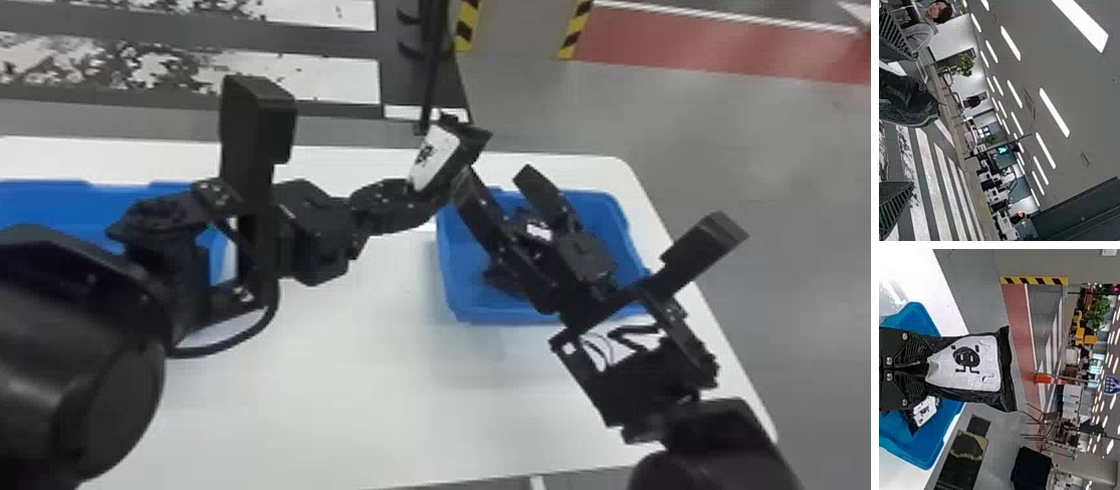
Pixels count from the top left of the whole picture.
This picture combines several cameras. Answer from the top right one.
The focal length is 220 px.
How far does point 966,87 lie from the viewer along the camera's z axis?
8.206 meters

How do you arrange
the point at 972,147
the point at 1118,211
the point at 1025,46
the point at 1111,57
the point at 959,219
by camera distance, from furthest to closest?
the point at 972,147 → the point at 1025,46 → the point at 959,219 → the point at 1111,57 → the point at 1118,211

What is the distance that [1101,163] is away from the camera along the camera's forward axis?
3.690 meters

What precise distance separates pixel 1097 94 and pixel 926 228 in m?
2.837

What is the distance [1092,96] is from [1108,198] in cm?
199.8

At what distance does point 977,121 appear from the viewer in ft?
27.414

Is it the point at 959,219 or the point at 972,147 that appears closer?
the point at 959,219

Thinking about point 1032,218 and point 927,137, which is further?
point 927,137

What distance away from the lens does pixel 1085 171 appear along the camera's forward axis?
4.481 metres

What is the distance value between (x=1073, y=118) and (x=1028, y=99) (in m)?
2.527

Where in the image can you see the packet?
[893,100]

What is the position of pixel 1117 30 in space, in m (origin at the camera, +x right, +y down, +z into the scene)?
(1.205, -0.921, 2.253)

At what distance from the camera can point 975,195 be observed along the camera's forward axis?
705.3 cm

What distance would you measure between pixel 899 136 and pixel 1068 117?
10.009ft

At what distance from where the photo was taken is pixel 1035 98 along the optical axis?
586.0 cm

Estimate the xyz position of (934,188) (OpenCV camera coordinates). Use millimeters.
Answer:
(-1045, 1093, 3474)

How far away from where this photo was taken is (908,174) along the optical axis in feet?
8.971

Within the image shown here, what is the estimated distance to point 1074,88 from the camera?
3618mm
